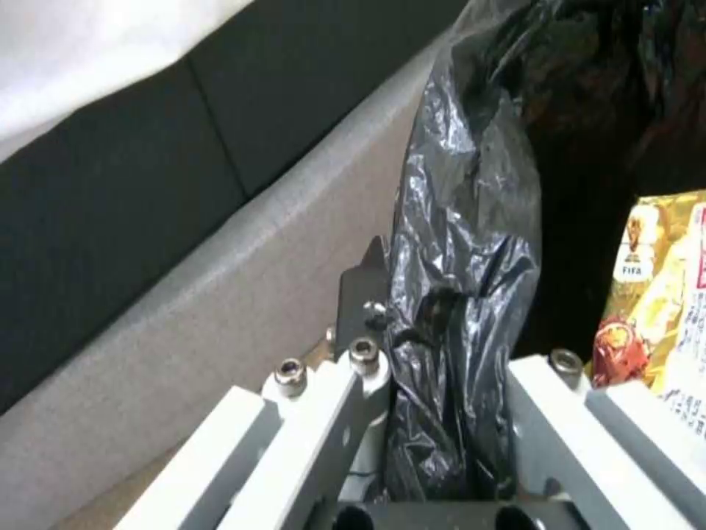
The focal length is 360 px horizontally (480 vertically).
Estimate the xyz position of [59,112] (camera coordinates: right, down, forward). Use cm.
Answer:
(-17.2, -6.9, 20.8)

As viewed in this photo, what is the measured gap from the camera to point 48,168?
22.7 cm

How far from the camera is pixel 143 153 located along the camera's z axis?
25.5cm

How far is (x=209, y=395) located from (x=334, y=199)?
0.189 metres

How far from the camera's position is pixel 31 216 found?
0.231 metres

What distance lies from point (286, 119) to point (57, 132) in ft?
0.519

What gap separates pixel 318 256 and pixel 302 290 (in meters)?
0.029

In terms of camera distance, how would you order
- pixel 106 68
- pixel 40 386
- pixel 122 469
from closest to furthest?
pixel 106 68 < pixel 40 386 < pixel 122 469

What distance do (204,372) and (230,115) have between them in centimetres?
17.6

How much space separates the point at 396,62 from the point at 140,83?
22.8cm

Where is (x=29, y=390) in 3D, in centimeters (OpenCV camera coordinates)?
(-25.3, 7.3, 27.8)

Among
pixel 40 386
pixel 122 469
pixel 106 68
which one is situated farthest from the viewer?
pixel 122 469

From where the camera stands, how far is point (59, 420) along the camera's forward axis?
29.8 cm

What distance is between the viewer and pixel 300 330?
14.35 inches

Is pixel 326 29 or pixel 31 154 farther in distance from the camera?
pixel 326 29

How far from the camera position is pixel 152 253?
0.285 meters

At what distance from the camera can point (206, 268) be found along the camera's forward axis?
292 millimetres

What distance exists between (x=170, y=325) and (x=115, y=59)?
15.7 cm

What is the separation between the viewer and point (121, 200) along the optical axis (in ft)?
0.848

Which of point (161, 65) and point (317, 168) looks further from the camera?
point (317, 168)

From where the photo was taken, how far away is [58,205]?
0.237 meters

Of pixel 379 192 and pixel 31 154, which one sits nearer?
pixel 31 154

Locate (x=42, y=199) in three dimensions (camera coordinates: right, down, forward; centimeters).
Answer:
(-20.2, -3.4, 23.1)
